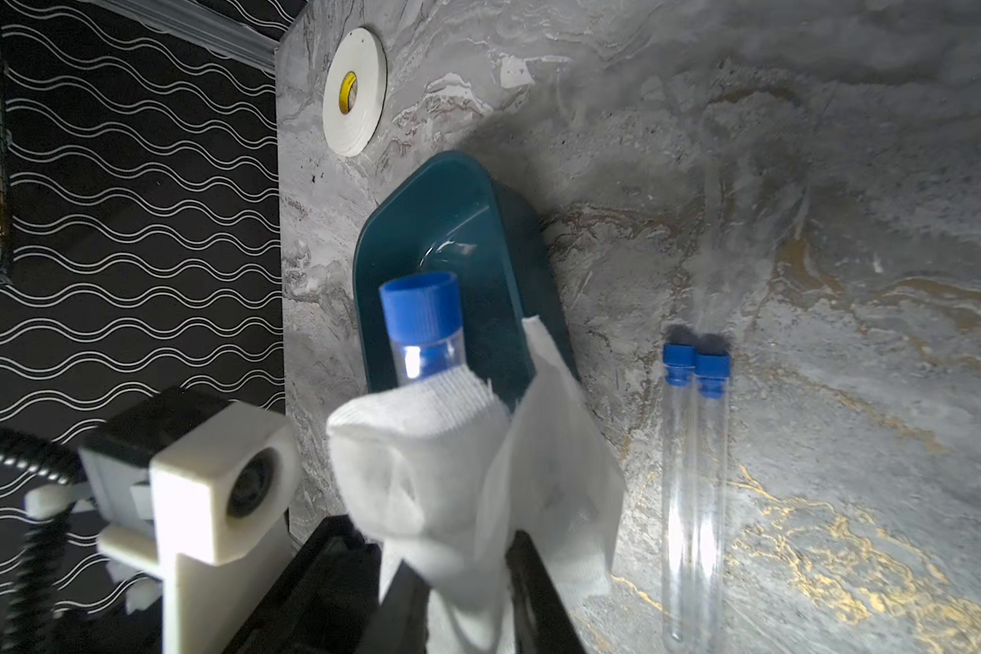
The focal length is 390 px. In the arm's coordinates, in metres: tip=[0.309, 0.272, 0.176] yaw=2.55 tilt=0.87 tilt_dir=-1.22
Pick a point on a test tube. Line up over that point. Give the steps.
Test tube: pixel (678, 402)
Spot straight below the gripper: (686, 436)
Gap right in the image ≈ -0.004 m
Gap up in the image ≈ 0.017 m
Image right, in the arm's axes = (cos(yaw), sin(yaw)) = (cos(2.55), sin(2.55)) = (-0.830, 0.558)
Image up, in the arm's axes = (-sin(yaw), cos(yaw)) = (-0.558, -0.830)
Move = gap right × image right + gap up × image up = -0.004 × (-0.830, 0.558) + 0.017 × (-0.558, -0.830) = (-0.006, -0.016) m
Goal = tip + move = (0.309, 0.272) + (-0.006, -0.016) = (0.303, 0.256) m
Distance to move = √((-0.006)² + (-0.016)²) = 0.017 m
Lined up to begin with (within 0.02 m)? 0.017 < 0.02, so yes
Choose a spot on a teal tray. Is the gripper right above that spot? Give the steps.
Teal tray: pixel (452, 221)
Spot straight below the gripper: (686, 436)
Gap right in the image ≈ -0.173 m
Gap up in the image ≈ 0.137 m
Image right, in the arm's axes = (cos(yaw), sin(yaw)) = (cos(2.55), sin(2.55)) = (-0.830, 0.558)
Image up, in the arm's axes = (-sin(yaw), cos(yaw)) = (-0.558, -0.830)
Move = gap right × image right + gap up × image up = -0.173 × (-0.830, 0.558) + 0.137 × (-0.558, -0.830) = (0.067, -0.210) m
Goal = tip + move = (0.309, 0.272) + (0.067, -0.210) = (0.376, 0.062) m
Distance to move = √(0.067² + (-0.210)²) = 0.220 m
Lined up (within 0.02 m)? 0.220 ≥ 0.02, so no
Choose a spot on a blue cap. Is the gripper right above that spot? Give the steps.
Blue cap: pixel (421, 300)
Spot straight below the gripper: (686, 436)
Gap right in the image ≈ -0.014 m
Gap up in the image ≈ 0.058 m
Image right, in the arm's axes = (cos(yaw), sin(yaw)) = (cos(2.55), sin(2.55)) = (-0.830, 0.558)
Image up, in the arm's axes = (-sin(yaw), cos(yaw)) = (-0.558, -0.830)
Move = gap right × image right + gap up × image up = -0.014 × (-0.830, 0.558) + 0.058 × (-0.558, -0.830) = (-0.021, -0.056) m
Goal = tip + move = (0.309, 0.272) + (-0.021, -0.056) = (0.288, 0.216) m
Distance to move = √((-0.021)² + (-0.056)²) = 0.060 m
Lined up (within 0.02 m)? 0.060 ≥ 0.02, so no
